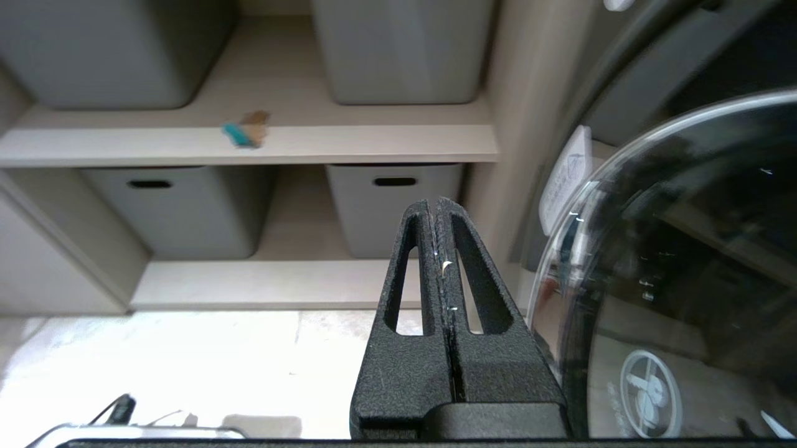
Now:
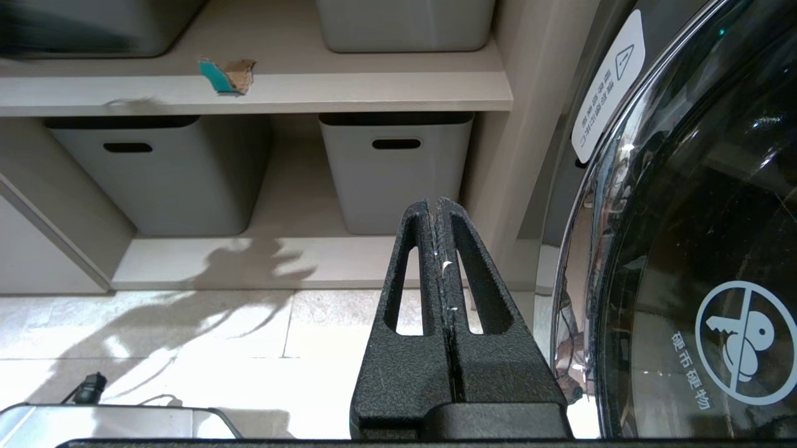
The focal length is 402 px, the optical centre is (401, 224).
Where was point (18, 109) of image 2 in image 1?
[60, 160]
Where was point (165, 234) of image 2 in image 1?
[179, 257]
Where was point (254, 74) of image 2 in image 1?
[268, 126]
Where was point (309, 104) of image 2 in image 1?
[317, 156]
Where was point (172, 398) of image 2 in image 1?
[188, 414]
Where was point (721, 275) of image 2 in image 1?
[635, 345]
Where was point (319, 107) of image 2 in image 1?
[327, 158]
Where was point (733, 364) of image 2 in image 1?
[641, 412]
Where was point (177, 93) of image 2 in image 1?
[199, 145]
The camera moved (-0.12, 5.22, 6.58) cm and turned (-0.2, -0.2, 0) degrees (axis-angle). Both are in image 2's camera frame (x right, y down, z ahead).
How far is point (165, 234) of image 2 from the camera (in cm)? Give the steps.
Same point in image 1: (179, 257)
Lens distortion: small
Corrected for the turn = (179, 257) rotated by (0.2, 0.2, 0) degrees = (181, 256)
Shift in y = 256 - 234 = 22 px
Pixels from centre = 256 - 224 = 32 px
Depth = (focal length * move down - pixels from centre * move ahead) / shift = (402 * 5.22 - 32 * 6.58) / 22 = (2098.44 - 210.56) / 22 = 1887.88 / 22 = 85.8 cm
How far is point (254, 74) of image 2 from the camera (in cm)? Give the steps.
Same point in image 1: (268, 126)
Lens distortion: small
Corrected for the turn = (268, 126) rotated by (0.2, 0.2, 0) degrees = (269, 125)
Shift in y = 125 - 74 = 51 px
Pixels from centre = 125 - 224 = -99 px
Depth = (focal length * move down - pixels from centre * move ahead) / shift = (402 * 5.22 - (-99) * 6.58) / 51 = (2098.44 - (-651.42)) / 51 = 2749.86 / 51 = 53.9 cm
